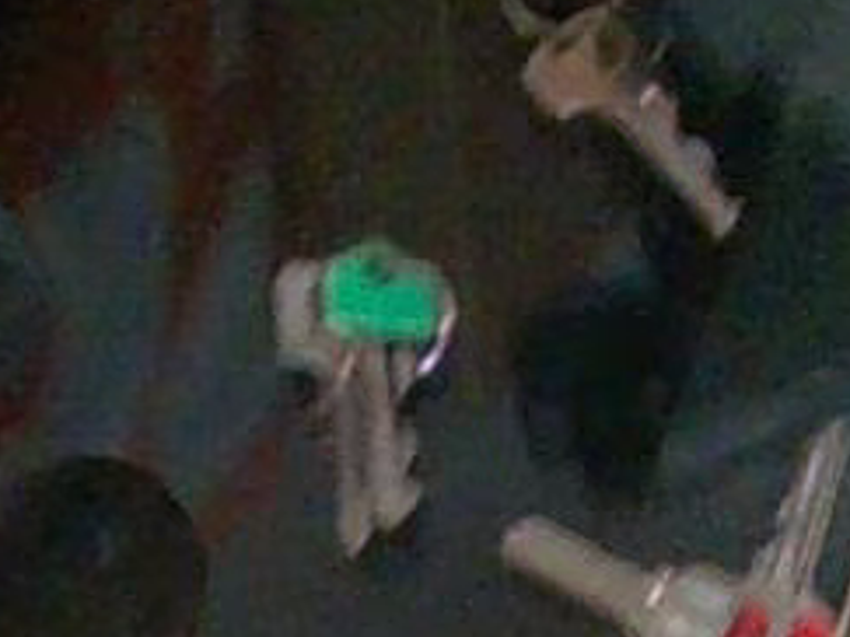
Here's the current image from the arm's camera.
A pointer held at the silver key at <585, 68> should indicate the green-capped key at <376, 295>. Which way in the image does it aim horizontally, left or right?

left

Which side of the silver key at <585, 68>, left or right in the camera view, faces away from the green-capped key at <376, 295>?

right

